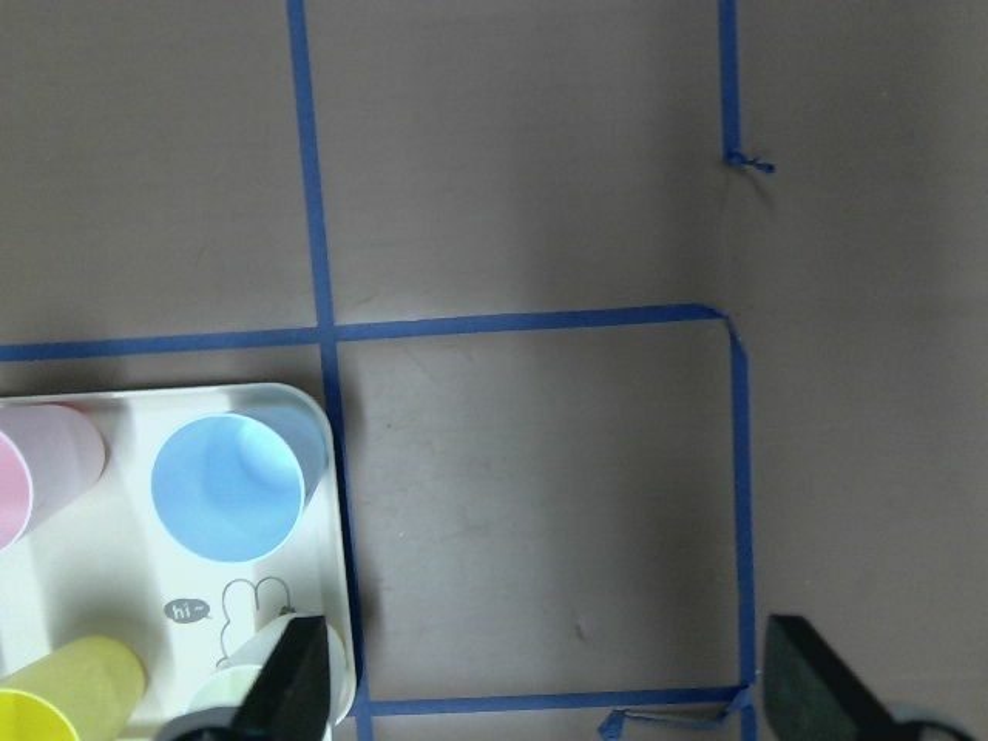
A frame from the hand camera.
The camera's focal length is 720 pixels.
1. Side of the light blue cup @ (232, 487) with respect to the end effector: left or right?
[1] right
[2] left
2
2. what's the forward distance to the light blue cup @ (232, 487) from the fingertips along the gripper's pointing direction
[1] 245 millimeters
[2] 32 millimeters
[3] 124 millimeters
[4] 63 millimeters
1
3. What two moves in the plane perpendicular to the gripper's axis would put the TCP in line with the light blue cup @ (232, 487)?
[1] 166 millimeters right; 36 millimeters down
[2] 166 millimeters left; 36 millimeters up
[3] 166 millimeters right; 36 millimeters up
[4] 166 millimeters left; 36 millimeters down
4
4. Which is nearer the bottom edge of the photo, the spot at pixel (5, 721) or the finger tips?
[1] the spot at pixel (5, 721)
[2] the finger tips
1
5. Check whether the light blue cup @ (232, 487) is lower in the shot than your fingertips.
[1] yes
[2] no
2
